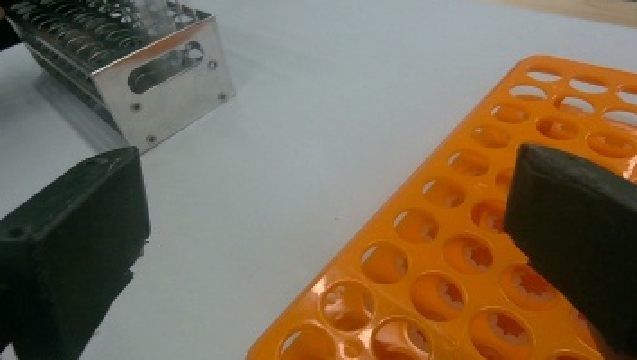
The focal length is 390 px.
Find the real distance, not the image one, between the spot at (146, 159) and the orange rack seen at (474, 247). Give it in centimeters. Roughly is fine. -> Around 24 centimeters.
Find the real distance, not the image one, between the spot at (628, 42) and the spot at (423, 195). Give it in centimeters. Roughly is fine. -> Around 28 centimeters.
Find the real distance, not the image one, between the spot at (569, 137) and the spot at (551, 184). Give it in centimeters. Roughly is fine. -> Around 14 centimeters.
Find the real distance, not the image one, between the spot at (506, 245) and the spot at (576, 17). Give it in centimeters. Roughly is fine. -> Around 37 centimeters.
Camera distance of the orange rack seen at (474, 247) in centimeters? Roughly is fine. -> Around 16 centimeters.
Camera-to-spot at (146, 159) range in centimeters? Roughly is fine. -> Around 29 centimeters.
